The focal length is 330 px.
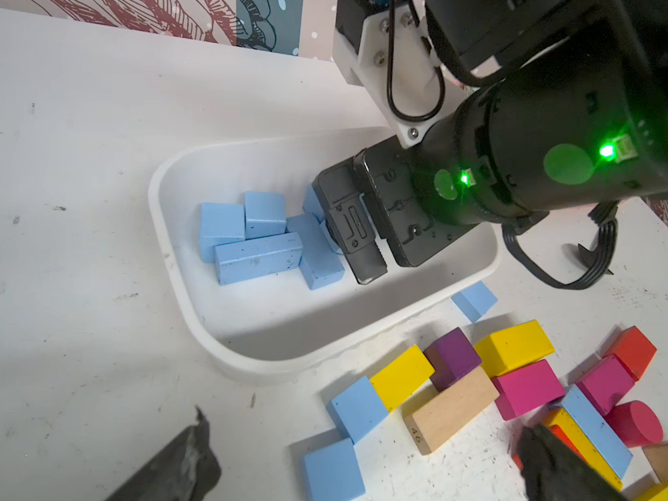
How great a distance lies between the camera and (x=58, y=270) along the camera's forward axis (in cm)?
23.4

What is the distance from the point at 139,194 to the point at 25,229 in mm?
72

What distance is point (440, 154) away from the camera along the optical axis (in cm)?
15.6

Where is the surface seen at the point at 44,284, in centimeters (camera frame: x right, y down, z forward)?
(-18.1, 2.0, 22.6)

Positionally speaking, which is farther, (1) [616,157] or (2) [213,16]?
(2) [213,16]

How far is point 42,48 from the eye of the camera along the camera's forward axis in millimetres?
350

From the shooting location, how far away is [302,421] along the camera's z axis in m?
0.215

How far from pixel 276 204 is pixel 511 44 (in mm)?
202

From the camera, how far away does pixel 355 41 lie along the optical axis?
179 mm

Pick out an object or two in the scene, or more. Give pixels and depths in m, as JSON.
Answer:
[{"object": "tray", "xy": [302, 316], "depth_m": 0.254}, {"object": "blue bar", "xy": [595, 429], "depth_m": 0.245}]

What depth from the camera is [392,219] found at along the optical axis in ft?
0.577

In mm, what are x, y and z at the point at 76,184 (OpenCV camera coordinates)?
(-196, -47, 273)

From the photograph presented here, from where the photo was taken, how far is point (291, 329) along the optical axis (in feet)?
0.807

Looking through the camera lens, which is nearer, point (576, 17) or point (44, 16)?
point (576, 17)

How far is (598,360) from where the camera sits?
1.003ft

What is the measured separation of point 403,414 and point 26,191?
12.25 inches

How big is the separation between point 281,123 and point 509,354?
319mm

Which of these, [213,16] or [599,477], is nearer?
[599,477]
